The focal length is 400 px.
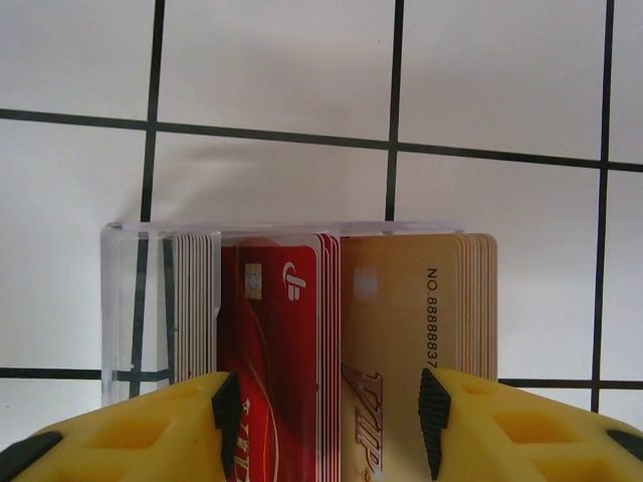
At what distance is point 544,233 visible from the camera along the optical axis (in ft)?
0.580

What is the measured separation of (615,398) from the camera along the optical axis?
0.589ft

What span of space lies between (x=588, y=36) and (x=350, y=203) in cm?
13.6

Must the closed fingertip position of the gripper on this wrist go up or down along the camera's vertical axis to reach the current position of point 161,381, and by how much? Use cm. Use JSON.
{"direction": "down", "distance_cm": 2.0}

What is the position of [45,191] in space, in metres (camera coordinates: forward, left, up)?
(0.154, 0.108, 0.021)

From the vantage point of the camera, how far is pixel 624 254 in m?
0.181

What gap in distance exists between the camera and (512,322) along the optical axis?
17.5cm

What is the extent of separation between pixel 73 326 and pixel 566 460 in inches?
6.48

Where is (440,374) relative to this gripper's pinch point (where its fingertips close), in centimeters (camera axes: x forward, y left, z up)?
(-0.8, -2.4, 0.7)

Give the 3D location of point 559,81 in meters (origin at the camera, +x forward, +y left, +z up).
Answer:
(0.179, -0.108, 0.074)

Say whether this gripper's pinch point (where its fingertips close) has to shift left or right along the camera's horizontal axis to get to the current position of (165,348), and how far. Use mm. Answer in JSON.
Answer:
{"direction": "left", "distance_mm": 64}

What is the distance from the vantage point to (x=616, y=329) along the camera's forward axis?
180mm

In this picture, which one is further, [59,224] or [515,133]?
[515,133]

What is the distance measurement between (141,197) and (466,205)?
0.136 metres

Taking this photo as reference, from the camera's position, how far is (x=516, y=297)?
17.5 cm

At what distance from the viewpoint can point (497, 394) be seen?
0.075 meters

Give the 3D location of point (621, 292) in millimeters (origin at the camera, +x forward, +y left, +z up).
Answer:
(181, -138, -22)

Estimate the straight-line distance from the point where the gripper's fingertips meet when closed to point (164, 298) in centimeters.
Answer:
9.3

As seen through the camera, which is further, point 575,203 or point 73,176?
point 575,203

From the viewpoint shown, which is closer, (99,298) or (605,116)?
(99,298)

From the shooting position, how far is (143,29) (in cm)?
15.9

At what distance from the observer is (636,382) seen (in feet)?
0.593

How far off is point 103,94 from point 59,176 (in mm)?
37

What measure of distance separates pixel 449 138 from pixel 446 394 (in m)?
0.126

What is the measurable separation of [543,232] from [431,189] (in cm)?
5.5
